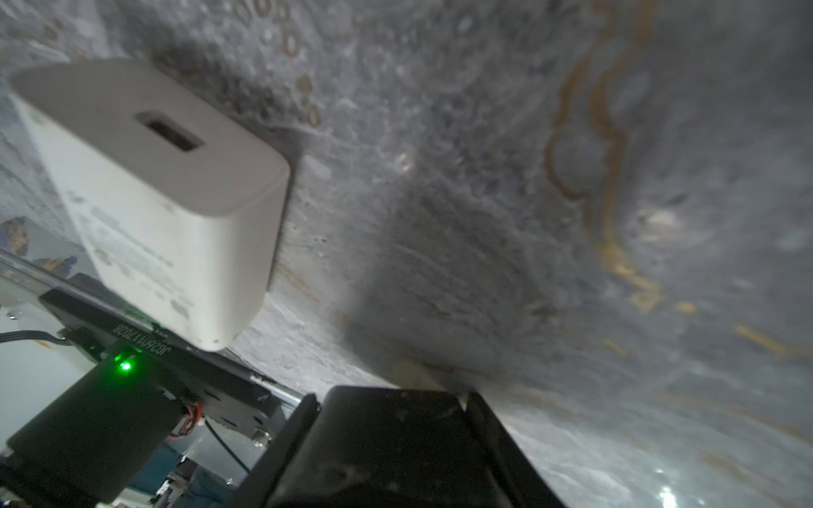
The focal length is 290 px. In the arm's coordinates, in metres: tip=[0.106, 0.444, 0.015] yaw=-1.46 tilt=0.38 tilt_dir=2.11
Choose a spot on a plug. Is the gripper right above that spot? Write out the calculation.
Plug: pixel (145, 189)
Spot straight below the gripper: (407, 383)
Error right in the image ≈ -0.041 m
Error up in the image ≈ 0.076 m
Image right, in the arm's axes = (cos(yaw), sin(yaw)) = (cos(-1.46), sin(-1.46)) = (0.111, -0.994)
Image up, in the arm's axes = (-sin(yaw), cos(yaw)) = (0.994, 0.111)
Move = error right × image right + error up × image up = -0.041 × (0.111, -0.994) + 0.076 × (0.994, 0.111) = (0.071, 0.049) m
Target = tip + move = (0.106, 0.444) + (0.071, 0.049) = (0.177, 0.493) m
Length of the move = √(0.071² + 0.049²) = 0.086 m
Lined up (within 0.02 m)? 0.086 ≥ 0.02, so no
